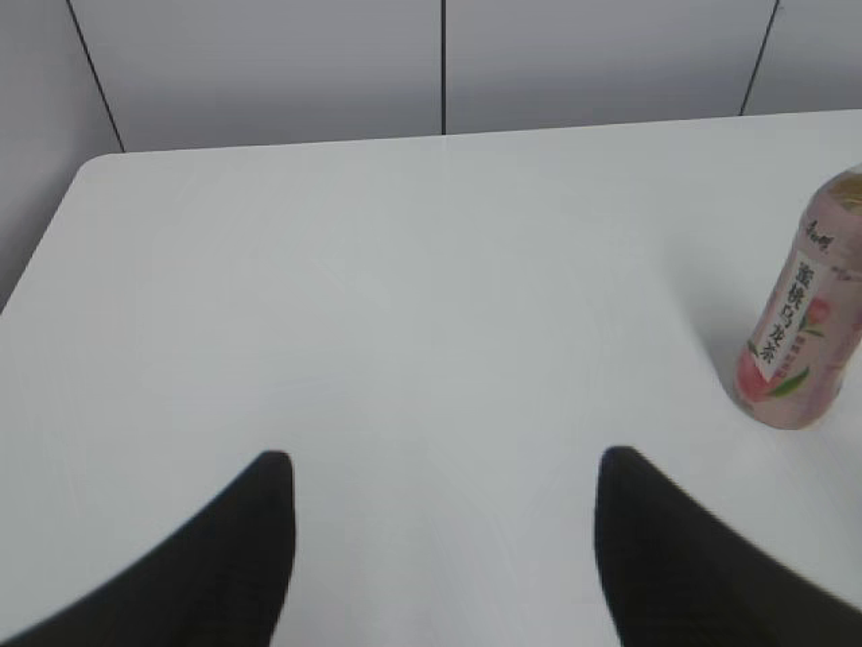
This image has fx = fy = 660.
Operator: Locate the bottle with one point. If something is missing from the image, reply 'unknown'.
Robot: 807,325
